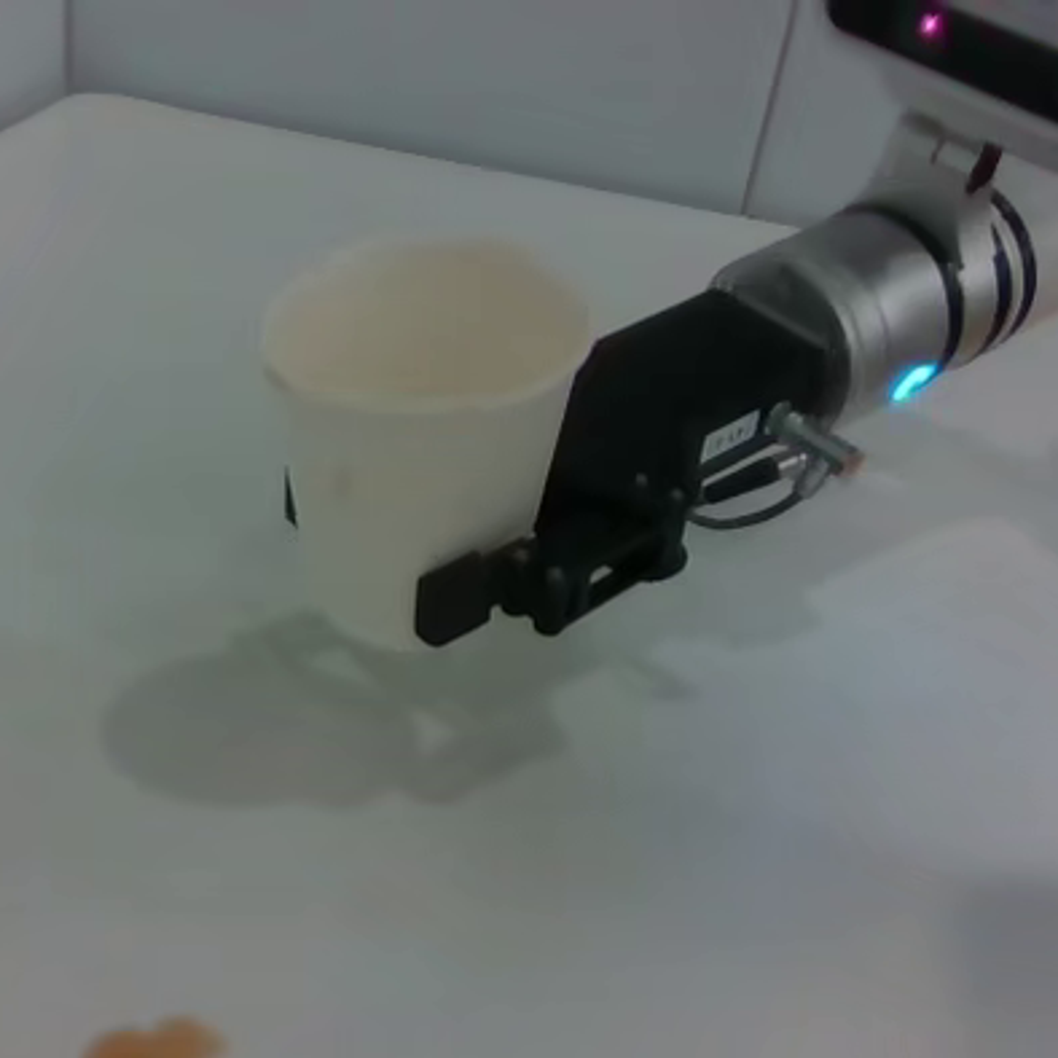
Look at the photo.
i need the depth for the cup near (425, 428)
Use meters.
0.368m

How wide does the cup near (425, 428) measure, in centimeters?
7.0cm

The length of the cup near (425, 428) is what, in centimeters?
10.0cm

